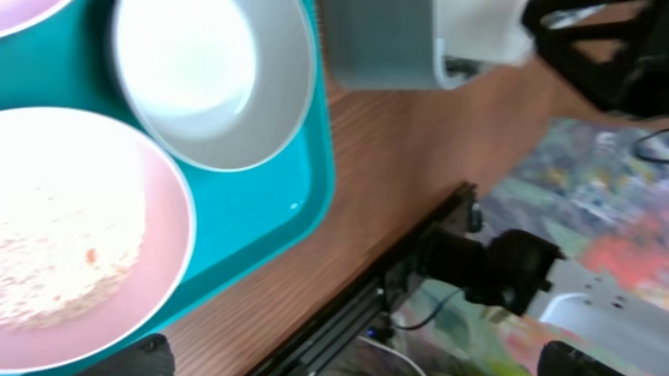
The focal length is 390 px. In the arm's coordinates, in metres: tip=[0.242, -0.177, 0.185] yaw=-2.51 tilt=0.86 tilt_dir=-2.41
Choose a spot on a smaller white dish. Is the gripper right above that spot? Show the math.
Smaller white dish: at (215, 59)
Where the gripper would land: (96, 194)
Offset right in the picture ~ 0.084 m
Offset up in the picture ~ 0.067 m
Picture right, in the arm's axes = (cos(yaw), sin(yaw)) = (cos(-2.51), sin(-2.51)) = (-0.807, -0.590)
Picture up, in the arm's axes = (-sin(yaw), cos(yaw)) = (0.590, -0.807)
Move = offset right * picture right + offset up * picture up = 0.084 * (-0.807, -0.590) + 0.067 * (0.590, -0.807) = (-0.028, -0.104) m
Goal = tip + move = (0.242, -0.177) + (-0.028, -0.104) = (0.214, -0.281) m
Distance to move = sqrt((-0.028)**2 + (-0.104)**2) = 0.108 m
Lined up (within 0.02 m)? 0.108 >= 0.02, so no
